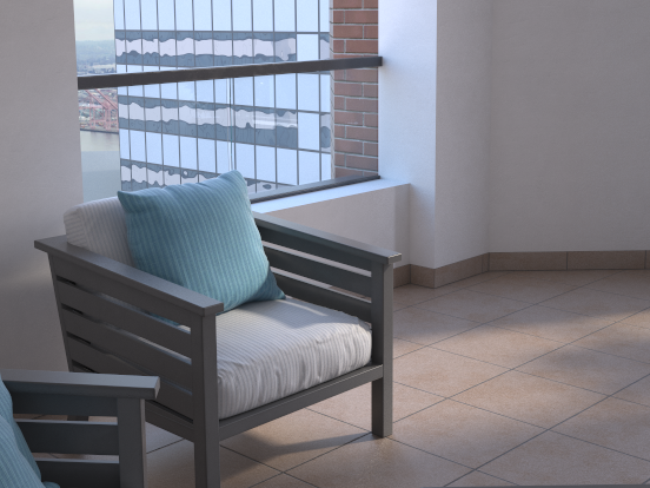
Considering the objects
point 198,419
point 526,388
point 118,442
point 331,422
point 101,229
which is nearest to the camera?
point 118,442

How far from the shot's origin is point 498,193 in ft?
17.3

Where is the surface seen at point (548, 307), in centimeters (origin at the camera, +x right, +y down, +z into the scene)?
(100, 28, 475)

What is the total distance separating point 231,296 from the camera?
10.5 feet

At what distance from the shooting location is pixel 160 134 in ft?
13.6

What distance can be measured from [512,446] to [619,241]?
2357mm

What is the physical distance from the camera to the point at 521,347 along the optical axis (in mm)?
4206

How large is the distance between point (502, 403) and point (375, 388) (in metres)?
0.54

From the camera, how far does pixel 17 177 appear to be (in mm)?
3313

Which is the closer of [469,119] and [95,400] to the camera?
[95,400]

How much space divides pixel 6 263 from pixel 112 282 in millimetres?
562

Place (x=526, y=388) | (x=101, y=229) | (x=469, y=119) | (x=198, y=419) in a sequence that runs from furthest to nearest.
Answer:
(x=469, y=119) → (x=526, y=388) → (x=101, y=229) → (x=198, y=419)

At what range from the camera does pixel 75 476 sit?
7.17 ft

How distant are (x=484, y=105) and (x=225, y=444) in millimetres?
2512

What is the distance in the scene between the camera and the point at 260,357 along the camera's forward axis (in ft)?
9.59

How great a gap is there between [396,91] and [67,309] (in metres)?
2.34

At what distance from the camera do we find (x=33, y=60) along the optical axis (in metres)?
3.29

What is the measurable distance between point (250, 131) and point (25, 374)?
98.0 inches

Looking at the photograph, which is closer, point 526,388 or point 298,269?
point 298,269

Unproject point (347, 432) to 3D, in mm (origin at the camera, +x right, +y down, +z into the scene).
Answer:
(73, 602, 3391)

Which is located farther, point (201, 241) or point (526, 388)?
point (526, 388)

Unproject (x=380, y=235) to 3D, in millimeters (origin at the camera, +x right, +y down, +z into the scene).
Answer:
(263, -43, 4938)

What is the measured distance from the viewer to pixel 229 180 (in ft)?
11.1
